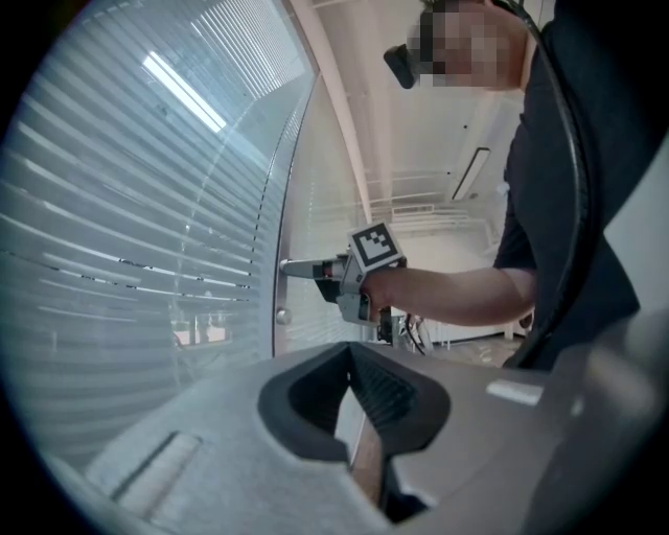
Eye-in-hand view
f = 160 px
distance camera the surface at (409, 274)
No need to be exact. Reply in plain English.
In camera coordinates, the surface at (409, 274) has a depth of 228 millimeters.
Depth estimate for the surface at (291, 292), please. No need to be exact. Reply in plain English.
The scene depth at the surface at (291, 292) is 348 millimeters.
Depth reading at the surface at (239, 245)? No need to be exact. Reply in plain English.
The surface at (239, 245) appears at a camera distance of 233 millimeters.
